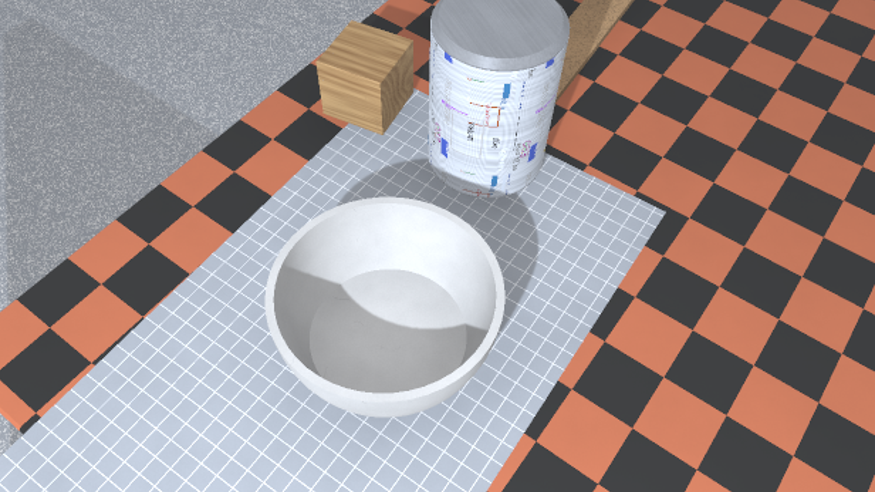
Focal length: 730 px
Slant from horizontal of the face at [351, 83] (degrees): 89
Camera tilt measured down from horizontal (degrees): 55
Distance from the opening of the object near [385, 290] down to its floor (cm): 4.6
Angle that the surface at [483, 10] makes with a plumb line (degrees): 90
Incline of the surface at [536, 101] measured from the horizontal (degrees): 90
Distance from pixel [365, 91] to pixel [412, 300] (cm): 14.2
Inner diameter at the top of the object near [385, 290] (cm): 10.9
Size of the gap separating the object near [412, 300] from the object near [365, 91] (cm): 9.3
